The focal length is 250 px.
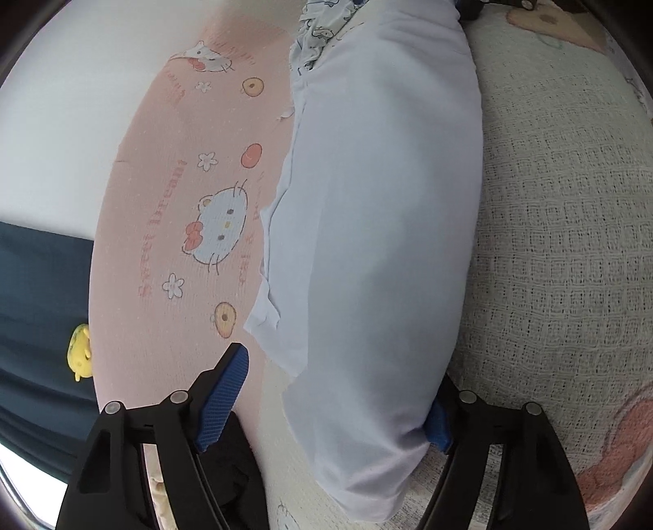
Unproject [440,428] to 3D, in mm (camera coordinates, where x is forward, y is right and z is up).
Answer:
(65, 39, -51)

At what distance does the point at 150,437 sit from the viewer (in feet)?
0.19

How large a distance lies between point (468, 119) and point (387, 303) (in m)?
0.07

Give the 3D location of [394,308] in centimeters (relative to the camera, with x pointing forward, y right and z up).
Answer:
(7.4, 2.2, -1.0)

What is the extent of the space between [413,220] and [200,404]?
9.2 centimetres

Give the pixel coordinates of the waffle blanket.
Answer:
[563, 228]

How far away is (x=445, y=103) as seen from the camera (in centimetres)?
6.1

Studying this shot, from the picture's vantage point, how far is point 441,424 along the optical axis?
6.6 cm

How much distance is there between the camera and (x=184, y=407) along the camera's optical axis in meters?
0.07

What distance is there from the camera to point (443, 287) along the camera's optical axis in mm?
73

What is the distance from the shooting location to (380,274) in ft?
0.24

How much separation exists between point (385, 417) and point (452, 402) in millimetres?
24

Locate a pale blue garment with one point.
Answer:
(379, 228)

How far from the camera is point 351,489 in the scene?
0.250 ft

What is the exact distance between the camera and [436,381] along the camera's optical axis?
2.99 inches

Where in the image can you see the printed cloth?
(318,36)

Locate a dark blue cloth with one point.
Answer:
(36,326)

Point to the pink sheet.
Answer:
(163,228)

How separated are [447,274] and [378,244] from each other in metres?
0.03
